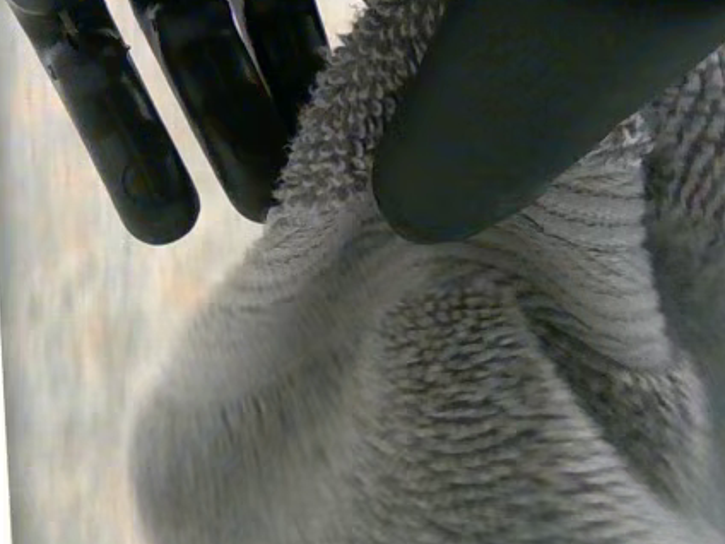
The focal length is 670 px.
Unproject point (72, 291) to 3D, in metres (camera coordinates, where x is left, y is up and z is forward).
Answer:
(0.273, -0.018, 0.630)

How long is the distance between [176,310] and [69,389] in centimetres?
12.0

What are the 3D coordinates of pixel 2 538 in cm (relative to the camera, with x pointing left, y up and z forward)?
(31.7, -23.4, 60.0)

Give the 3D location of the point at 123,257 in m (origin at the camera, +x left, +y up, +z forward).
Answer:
(0.227, 0.014, 0.635)

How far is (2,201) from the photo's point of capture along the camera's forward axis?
2.105 feet

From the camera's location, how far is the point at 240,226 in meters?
0.64

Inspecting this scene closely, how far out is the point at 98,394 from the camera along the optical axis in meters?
0.62

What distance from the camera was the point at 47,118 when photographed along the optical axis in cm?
65.1

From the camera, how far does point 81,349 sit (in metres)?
0.62

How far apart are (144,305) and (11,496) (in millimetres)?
205

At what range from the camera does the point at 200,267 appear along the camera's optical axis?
2.081 ft

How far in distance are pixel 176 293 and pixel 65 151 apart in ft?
0.60

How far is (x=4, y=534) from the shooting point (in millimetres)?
601

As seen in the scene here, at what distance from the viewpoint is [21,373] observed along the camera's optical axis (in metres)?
0.62

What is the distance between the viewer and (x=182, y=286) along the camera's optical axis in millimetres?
632

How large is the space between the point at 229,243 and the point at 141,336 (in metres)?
0.12
